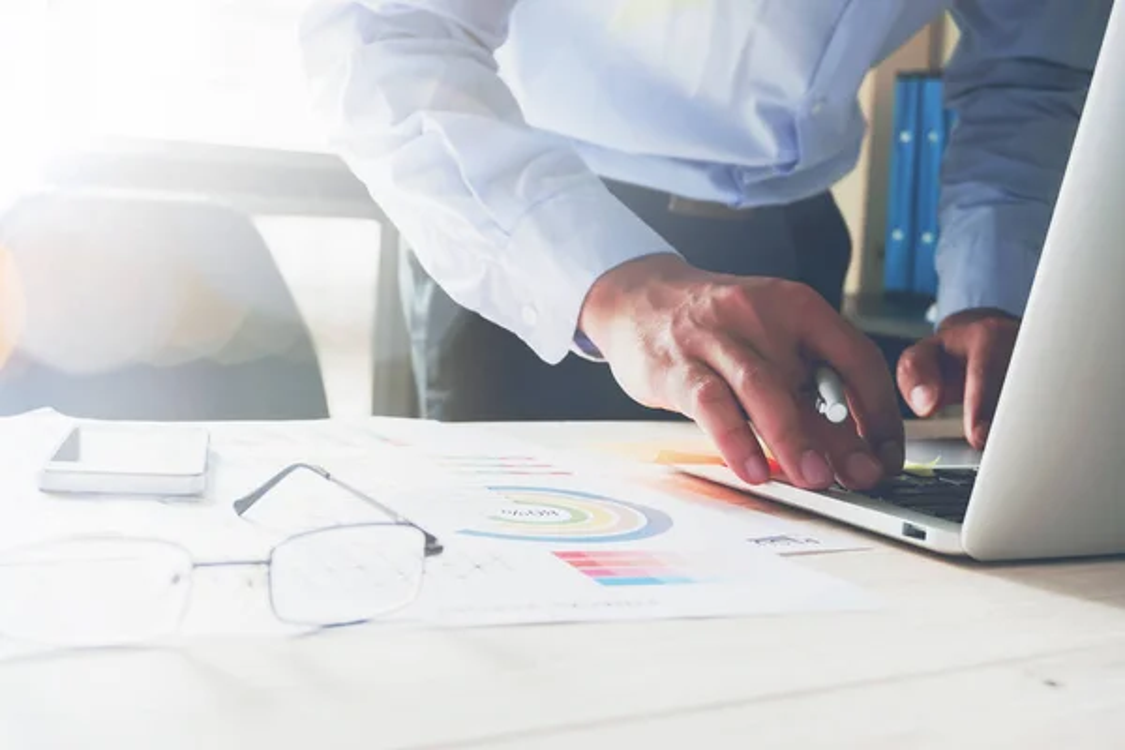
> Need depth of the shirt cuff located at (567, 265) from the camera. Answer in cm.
Close to 129.2 cm.
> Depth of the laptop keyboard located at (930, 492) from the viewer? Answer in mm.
1078 mm from the camera.
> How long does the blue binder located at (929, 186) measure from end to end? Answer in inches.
around 11.9 in
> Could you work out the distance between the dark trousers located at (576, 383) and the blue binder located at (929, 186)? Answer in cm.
Looks like 83.6 cm.
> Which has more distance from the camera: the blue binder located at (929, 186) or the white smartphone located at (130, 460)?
My answer is the blue binder.
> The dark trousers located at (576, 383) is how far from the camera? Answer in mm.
It's roughly 1830 mm from the lens.
